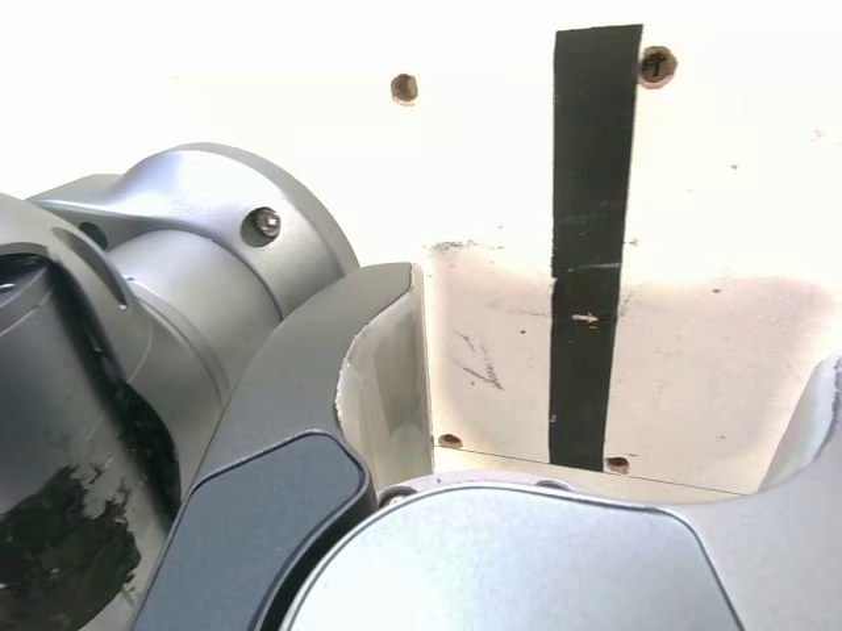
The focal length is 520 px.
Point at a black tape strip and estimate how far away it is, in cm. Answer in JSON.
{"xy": [595, 58], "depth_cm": 12.5}
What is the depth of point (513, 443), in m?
0.20
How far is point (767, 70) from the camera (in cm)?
11.5
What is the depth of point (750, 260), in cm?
13.8
